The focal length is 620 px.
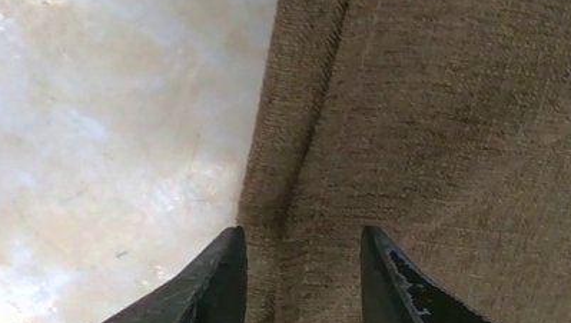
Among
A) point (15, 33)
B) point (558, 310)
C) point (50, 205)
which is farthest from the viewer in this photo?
point (558, 310)

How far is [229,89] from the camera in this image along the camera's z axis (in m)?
0.160

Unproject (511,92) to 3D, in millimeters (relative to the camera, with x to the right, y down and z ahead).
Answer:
(58, -18, 156)

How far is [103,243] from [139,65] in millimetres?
55

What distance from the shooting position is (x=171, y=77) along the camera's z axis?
158 mm

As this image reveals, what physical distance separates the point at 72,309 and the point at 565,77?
0.154 m

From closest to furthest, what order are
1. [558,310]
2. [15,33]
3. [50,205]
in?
[15,33] → [50,205] → [558,310]

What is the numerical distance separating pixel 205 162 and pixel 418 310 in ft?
0.300

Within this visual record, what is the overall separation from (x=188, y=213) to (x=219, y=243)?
0.052 meters

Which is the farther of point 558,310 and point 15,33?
point 558,310

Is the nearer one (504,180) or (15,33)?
(15,33)

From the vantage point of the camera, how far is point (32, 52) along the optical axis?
0.501 feet

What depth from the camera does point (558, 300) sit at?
7.65 inches

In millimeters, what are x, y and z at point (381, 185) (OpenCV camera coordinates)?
(26, 6, 166)

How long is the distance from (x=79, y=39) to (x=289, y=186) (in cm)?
6.4

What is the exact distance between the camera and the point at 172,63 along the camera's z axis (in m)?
0.156

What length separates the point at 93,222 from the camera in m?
0.175

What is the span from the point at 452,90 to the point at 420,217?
1.48 inches

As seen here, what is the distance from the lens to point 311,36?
0.146 metres

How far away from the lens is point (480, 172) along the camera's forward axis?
166 millimetres

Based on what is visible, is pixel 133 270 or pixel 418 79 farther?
pixel 133 270

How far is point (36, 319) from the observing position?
0.189 metres

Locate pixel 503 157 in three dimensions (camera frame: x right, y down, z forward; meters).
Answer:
(0.059, -0.001, 0.165)
